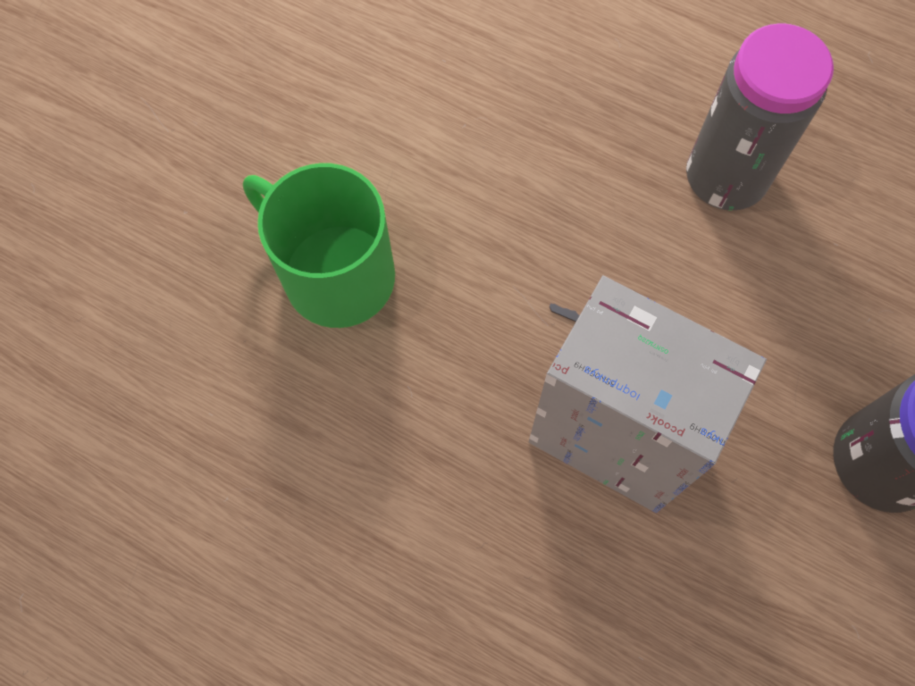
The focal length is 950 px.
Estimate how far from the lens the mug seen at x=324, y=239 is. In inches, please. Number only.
29
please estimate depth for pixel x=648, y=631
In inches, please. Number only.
25
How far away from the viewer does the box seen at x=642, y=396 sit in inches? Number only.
20
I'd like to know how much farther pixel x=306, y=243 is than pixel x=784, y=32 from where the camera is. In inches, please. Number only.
4
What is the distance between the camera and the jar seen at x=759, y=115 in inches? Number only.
24
